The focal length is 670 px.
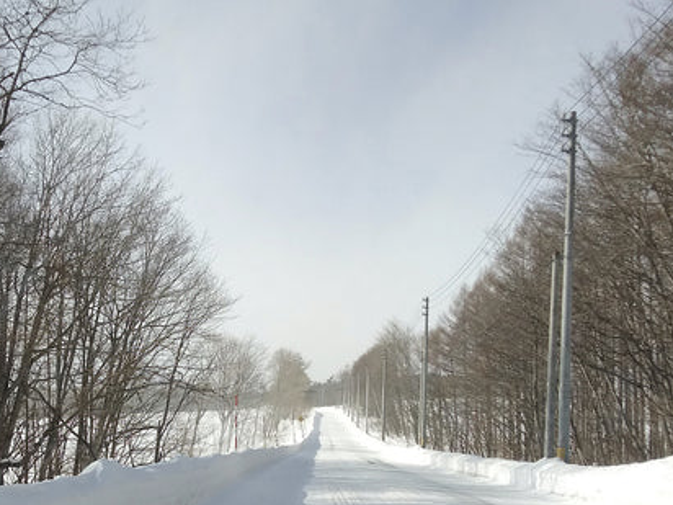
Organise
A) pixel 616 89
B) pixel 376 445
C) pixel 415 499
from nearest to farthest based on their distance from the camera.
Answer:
pixel 415 499 → pixel 616 89 → pixel 376 445

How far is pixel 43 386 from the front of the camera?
18.8 metres

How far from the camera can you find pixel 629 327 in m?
23.9

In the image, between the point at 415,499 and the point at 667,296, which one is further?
the point at 667,296

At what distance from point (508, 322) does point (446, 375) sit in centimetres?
1983

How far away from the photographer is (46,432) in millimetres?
17376

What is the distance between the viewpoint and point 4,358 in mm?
16012

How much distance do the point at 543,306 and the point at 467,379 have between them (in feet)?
60.0

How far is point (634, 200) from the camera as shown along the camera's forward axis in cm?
1840

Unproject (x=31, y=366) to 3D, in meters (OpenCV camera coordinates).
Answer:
(-7.21, 2.70, 16.57)

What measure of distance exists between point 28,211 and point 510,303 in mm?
22182

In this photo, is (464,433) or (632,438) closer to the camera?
(632,438)

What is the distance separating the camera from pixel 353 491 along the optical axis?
14.7 meters

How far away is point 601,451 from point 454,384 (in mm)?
15059

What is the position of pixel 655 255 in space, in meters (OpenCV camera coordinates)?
(9.06, 0.09, 18.62)

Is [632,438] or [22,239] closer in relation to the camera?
[22,239]

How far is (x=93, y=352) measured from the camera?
20.5m

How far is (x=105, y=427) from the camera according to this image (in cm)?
2124

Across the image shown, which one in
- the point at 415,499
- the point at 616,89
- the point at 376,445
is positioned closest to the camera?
the point at 415,499

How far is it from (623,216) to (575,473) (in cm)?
884

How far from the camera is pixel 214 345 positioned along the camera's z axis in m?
27.7

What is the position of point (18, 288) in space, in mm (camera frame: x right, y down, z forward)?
(-7306, 812, 16020)

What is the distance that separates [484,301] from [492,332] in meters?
4.05
